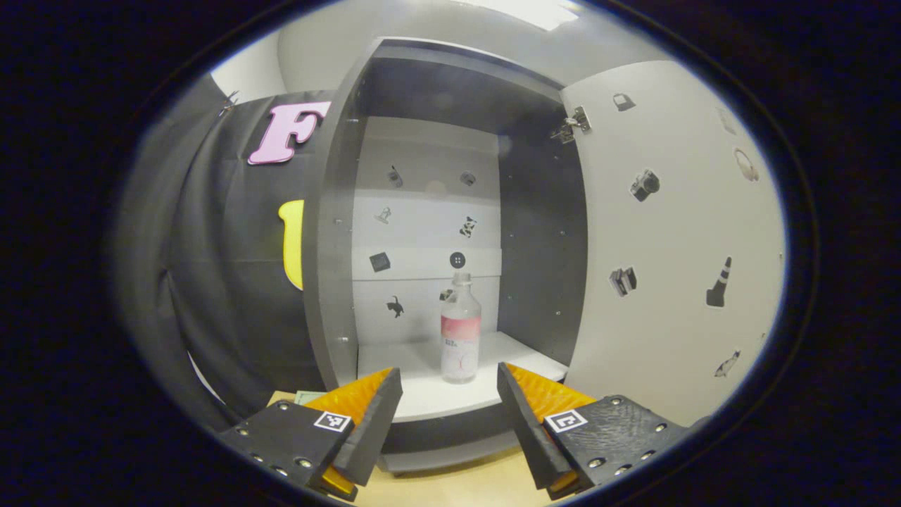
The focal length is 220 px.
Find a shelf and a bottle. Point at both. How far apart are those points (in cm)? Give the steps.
Shelf: pixel (422, 384), depth ≈ 32.7 cm
Bottle: pixel (460, 329), depth ≈ 31.2 cm
Offset in the image plane ≈ 14.1 cm
Depth offset = 32.7 - 31.2 = 1.5 cm
Straight-line distance = √(offset in the image plane² + depth offset²) = √(14.1² + 1.5²) = 14.2 cm
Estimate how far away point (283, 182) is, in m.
0.552
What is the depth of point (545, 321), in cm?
42.0
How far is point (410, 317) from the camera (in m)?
0.517
